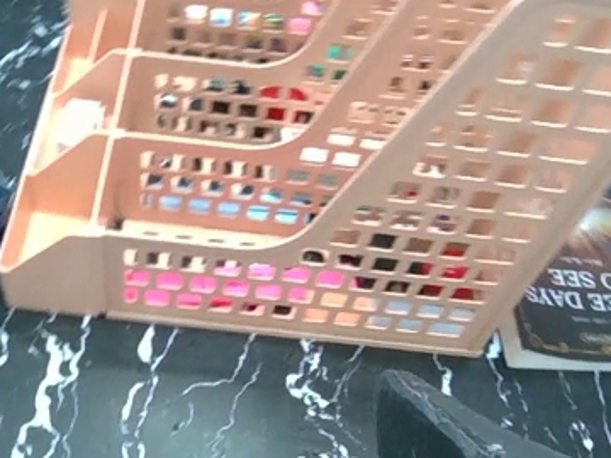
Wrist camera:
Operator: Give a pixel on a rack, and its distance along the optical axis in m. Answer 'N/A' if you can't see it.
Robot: [535, 89], 0.334 m
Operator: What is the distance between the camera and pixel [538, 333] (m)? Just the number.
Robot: 0.522
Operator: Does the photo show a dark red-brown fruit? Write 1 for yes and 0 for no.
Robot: 0
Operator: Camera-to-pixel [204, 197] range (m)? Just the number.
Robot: 0.507
